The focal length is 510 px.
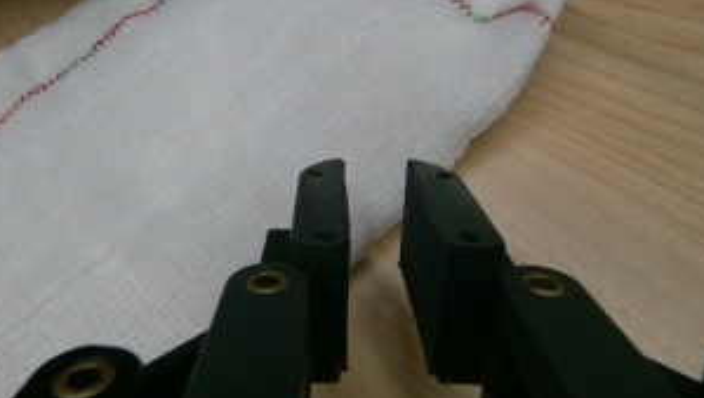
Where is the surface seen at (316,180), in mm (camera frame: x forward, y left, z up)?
(91, 6, 3)

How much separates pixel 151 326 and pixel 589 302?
0.259ft

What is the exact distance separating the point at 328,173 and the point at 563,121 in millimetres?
78

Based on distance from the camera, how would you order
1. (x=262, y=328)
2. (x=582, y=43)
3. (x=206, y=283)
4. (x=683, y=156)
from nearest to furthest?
(x=262, y=328), (x=206, y=283), (x=683, y=156), (x=582, y=43)

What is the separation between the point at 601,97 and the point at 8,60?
0.192m

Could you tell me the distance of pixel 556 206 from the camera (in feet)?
0.416

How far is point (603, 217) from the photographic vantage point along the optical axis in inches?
4.88

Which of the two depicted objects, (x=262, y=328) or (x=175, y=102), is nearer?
(x=262, y=328)

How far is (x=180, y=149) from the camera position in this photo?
14.5 centimetres

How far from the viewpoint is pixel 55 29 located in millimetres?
178

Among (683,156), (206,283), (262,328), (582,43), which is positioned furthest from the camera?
(582,43)

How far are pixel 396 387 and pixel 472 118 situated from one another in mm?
69

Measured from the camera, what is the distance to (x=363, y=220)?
0.360 feet

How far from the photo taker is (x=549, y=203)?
0.417 feet

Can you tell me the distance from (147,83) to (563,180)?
0.414 ft

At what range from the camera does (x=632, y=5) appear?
0.518 feet

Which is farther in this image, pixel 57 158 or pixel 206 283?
pixel 57 158

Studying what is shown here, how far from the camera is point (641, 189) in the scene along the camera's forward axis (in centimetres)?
12.7

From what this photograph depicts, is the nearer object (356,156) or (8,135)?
(356,156)

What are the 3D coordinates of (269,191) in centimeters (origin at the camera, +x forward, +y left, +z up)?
(12.1, 2.0, 0.2)

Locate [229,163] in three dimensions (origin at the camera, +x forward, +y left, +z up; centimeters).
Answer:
(14.0, 3.4, 1.0)

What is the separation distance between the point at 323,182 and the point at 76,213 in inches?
3.37

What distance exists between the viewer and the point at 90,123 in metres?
0.154
